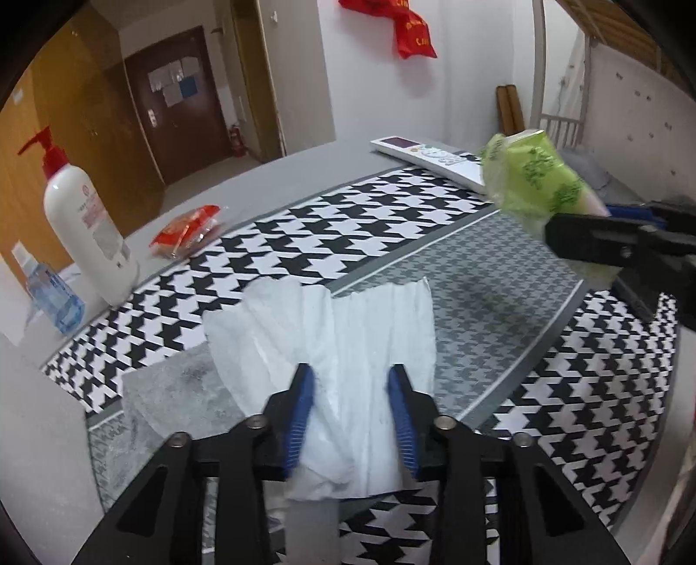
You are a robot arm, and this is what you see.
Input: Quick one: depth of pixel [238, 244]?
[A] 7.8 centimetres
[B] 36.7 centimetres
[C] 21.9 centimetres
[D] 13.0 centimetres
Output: [C]
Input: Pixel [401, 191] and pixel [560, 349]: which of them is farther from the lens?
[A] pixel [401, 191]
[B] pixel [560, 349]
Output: [A]
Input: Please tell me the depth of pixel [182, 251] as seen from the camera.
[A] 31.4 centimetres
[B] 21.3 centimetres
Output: [B]
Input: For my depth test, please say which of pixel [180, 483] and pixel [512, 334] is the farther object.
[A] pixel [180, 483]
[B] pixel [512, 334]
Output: [B]
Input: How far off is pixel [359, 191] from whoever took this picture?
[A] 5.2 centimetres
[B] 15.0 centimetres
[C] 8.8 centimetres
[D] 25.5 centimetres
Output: [D]
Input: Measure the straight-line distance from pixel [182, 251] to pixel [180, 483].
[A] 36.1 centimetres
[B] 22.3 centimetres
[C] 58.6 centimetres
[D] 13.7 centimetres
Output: [B]
